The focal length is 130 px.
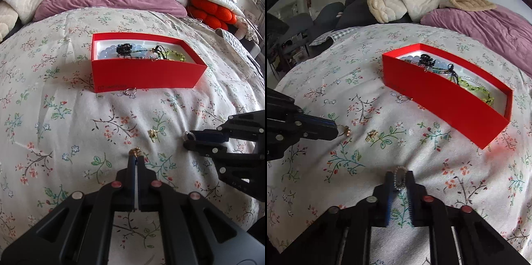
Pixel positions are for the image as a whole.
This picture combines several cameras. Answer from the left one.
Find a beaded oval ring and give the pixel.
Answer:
(186, 135)

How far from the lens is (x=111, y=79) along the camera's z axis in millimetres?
156

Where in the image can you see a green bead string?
(176,55)

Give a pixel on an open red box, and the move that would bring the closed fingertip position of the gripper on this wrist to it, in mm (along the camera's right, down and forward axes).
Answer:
(141, 75), offset (8, -109, 28)

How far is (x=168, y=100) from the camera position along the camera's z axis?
0.594 ft

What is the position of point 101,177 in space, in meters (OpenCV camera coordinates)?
(-0.032, 0.047, 0.124)

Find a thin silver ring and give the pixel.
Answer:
(130,92)

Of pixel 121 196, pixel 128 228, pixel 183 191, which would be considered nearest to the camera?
pixel 121 196

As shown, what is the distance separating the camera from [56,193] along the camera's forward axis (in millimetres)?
105

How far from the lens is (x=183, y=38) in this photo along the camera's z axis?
0.309 meters

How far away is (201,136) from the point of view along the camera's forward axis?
0.152 metres

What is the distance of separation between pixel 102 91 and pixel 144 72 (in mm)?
65

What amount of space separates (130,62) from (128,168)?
0.394 feet

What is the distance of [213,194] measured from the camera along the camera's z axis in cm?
12.5

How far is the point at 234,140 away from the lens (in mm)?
162

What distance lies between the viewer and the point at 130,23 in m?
0.270

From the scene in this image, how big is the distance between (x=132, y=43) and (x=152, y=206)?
8.67 inches

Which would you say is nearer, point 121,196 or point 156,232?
point 121,196

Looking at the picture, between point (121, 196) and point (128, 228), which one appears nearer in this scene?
point (121, 196)

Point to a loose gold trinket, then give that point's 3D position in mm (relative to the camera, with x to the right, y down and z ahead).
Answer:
(154, 133), at (27, 1, 155)

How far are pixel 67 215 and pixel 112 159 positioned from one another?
86 millimetres

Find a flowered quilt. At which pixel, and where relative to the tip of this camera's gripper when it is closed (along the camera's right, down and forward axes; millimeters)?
(38, 114), offset (-130, -54, 3)

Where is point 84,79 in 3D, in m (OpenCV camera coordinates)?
(-0.076, -0.083, 0.174)
